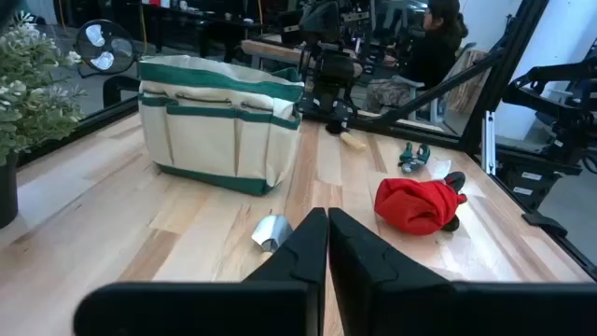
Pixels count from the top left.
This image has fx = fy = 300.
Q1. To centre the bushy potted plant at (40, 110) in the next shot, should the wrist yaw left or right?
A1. left

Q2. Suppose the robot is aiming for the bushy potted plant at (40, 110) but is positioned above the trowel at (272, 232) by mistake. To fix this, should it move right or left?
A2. left

